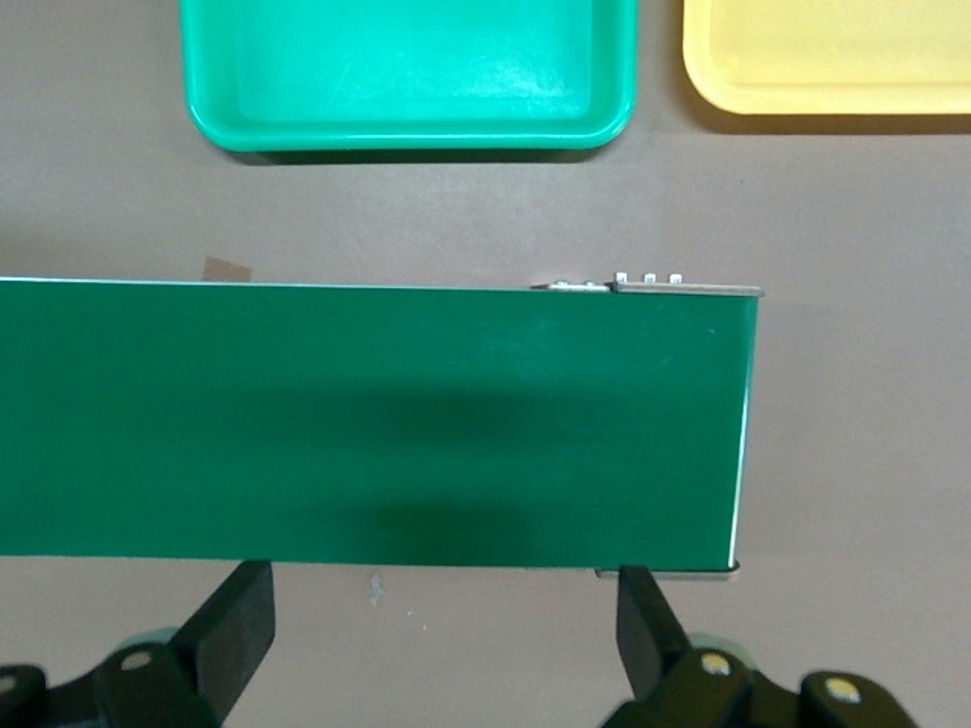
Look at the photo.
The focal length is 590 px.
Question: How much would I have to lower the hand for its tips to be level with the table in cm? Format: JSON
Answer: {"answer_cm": 21.5}

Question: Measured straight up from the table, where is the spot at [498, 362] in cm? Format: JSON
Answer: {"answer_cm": 7.1}

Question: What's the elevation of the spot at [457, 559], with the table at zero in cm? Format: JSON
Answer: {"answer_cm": 7.2}

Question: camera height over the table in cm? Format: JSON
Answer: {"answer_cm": 36.9}

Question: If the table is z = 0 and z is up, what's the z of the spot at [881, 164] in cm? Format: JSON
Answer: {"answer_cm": 0.0}

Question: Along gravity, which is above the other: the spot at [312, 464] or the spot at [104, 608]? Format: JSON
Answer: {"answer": "spot at [312, 464]"}

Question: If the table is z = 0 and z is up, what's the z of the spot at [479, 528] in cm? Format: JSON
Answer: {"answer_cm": 7.2}

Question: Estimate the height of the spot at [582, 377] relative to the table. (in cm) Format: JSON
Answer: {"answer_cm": 7.0}

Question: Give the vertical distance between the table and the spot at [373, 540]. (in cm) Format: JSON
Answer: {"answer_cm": 7.3}

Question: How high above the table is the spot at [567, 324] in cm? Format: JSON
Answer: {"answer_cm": 7.0}

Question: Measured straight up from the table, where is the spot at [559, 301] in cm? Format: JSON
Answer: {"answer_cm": 7.0}

